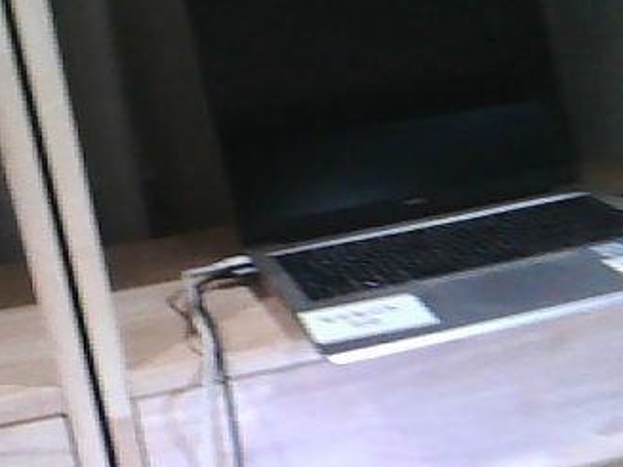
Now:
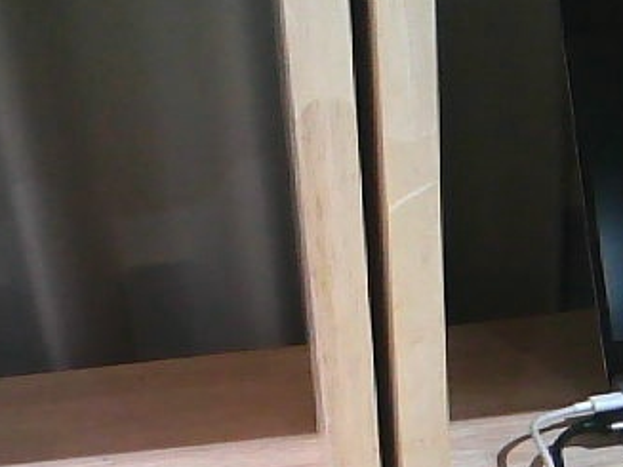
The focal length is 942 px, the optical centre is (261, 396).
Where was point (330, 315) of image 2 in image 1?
[18, 175]
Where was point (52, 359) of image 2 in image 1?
out of view
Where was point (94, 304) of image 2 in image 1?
out of view
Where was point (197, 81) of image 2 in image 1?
out of view
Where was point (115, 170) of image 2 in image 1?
out of view
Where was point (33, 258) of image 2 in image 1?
out of view
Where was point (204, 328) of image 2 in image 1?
out of view
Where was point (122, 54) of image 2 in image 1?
out of view
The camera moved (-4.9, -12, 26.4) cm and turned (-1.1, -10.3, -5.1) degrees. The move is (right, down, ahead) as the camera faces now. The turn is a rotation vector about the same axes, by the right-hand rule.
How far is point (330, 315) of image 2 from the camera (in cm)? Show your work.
Match in image 1: (18, 175)
Lens distortion: small
Without the rotation = (18, 175) rotated by (1.1, 10.3, 5.1) degrees = (212, 149)
Parallax in y = 149 - 315 = -166 px
Pixels from centre = 149 - 396 = -247 px
Depth = (focal length * move down - pixels from centre * move ahead) / parallax = (942 * (-12) - (-247) * 26.4) / (-166) = (-11304 - (-6520.8)) / (-166) = -4783.2 / (-166) = 28.8 cm
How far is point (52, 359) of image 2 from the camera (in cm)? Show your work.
Match in image 1: out of view, so can't triangulate
Estimated depth ~ 69.2 cm
